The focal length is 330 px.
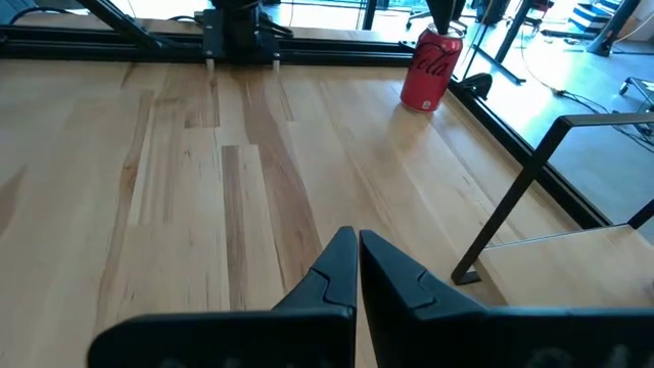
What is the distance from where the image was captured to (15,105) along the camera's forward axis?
0.407 m

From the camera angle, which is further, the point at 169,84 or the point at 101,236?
the point at 169,84

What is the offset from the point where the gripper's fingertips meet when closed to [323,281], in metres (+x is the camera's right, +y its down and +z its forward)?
(-0.013, 0.001, -0.041)

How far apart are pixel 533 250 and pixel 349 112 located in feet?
1.017

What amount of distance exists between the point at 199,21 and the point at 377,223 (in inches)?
21.87

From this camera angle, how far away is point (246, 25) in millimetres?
527

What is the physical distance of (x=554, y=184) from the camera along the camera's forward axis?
43.4cm

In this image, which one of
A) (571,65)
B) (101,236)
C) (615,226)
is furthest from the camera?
(571,65)

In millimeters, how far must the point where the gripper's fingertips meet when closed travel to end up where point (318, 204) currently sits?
257

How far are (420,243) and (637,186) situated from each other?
2427mm

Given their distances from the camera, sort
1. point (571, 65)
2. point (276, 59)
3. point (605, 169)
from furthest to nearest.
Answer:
1. point (571, 65)
2. point (605, 169)
3. point (276, 59)

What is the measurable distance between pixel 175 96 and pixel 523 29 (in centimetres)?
418.1

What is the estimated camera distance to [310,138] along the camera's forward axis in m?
0.449

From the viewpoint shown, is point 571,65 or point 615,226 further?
point 571,65

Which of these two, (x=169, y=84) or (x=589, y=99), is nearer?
(x=169, y=84)

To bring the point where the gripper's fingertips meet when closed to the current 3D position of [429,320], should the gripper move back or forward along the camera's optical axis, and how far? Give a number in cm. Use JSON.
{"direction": "back", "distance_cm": 5.7}

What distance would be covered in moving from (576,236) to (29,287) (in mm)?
484

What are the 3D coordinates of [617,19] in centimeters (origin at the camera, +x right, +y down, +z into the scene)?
(324.4, -188.4, 376.6)

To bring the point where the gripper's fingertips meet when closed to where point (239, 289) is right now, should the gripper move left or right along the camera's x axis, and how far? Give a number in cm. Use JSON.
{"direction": "left", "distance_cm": 9.0}

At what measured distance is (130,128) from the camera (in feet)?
1.340

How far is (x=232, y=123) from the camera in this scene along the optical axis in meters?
0.447

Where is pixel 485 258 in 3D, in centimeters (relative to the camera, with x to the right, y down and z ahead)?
(13.3, 6.4, 28.8)

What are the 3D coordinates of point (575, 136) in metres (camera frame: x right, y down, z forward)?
(1.735, -0.347, 2.359)

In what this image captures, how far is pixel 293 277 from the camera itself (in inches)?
11.70

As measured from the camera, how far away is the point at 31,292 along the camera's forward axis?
253 mm

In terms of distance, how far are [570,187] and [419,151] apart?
19.7cm

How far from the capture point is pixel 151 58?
0.527 meters
